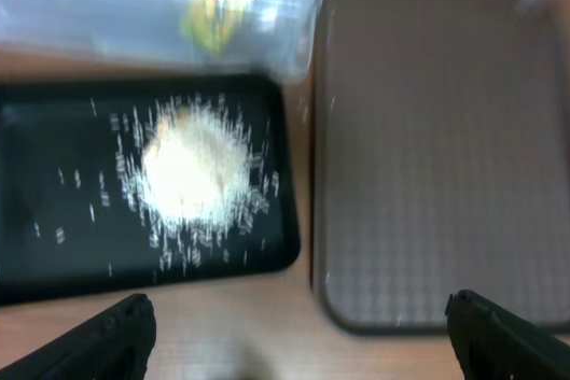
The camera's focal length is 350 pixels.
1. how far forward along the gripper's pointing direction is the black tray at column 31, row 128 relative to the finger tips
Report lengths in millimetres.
237
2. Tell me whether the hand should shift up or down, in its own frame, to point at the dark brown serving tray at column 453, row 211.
down
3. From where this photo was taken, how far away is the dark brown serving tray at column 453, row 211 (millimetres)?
356
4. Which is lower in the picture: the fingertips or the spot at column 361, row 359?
the spot at column 361, row 359
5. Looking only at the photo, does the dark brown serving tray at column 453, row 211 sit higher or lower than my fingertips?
higher
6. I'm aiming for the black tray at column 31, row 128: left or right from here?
left
